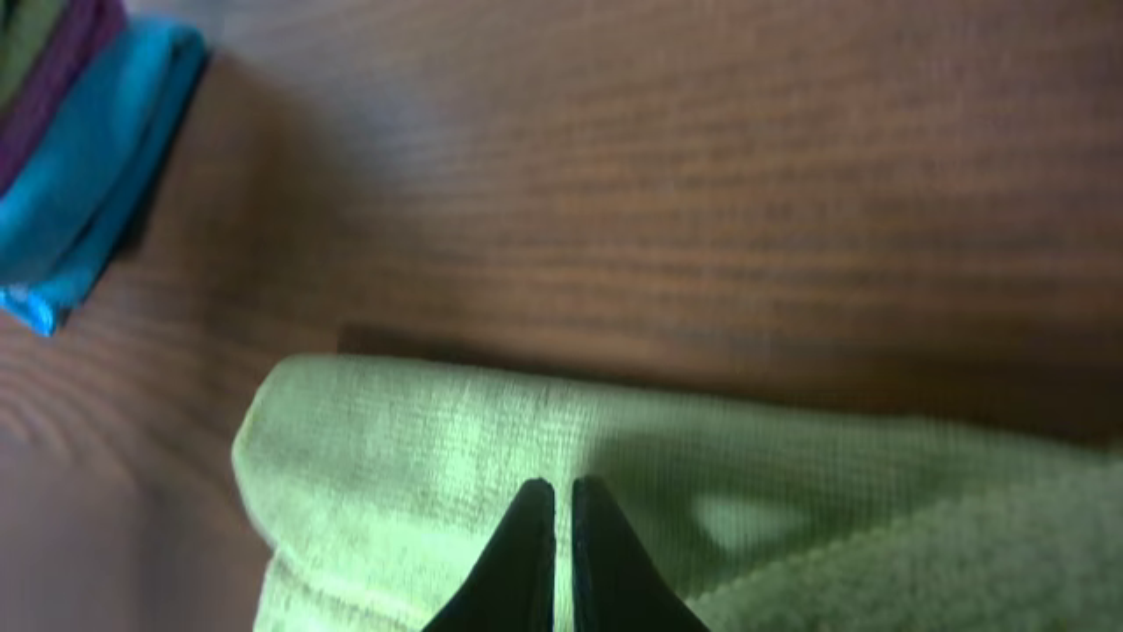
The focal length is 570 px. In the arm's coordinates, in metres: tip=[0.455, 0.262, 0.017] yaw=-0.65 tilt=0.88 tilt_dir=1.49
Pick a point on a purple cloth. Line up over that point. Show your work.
Purple cloth: at (32, 116)
Going straight down, the gripper lands at: (623, 515)
Gap right in the image ≈ -0.250 m
Gap up in the image ≈ 0.154 m
Image right, in the arm's axes = (cos(yaw), sin(yaw)) = (cos(-0.65), sin(-0.65)) = (0.796, -0.605)
Image up, in the arm's axes = (-sin(yaw), cos(yaw)) = (0.605, 0.796)
Move = gap right · image right + gap up · image up = -0.250 · (0.796, -0.605) + 0.154 · (0.605, 0.796) = (-0.106, 0.274) m
Goal = tip + move = (0.455, 0.262) + (-0.106, 0.274) = (0.349, 0.536) m
Distance to move = √((-0.106)² + 0.274²) = 0.294 m
Already lined up (within 0.02 m)? 0.294 ≥ 0.02, so no
